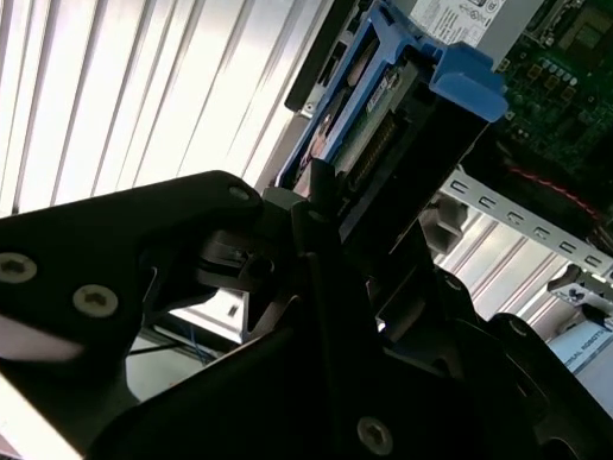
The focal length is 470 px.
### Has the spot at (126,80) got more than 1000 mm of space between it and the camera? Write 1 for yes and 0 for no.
0

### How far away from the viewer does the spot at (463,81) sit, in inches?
4.2 in

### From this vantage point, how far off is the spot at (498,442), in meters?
0.073 m

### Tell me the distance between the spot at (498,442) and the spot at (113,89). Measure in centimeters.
48.3 cm

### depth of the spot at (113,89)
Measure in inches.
18.4 in

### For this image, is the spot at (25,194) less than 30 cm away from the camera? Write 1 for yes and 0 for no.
0

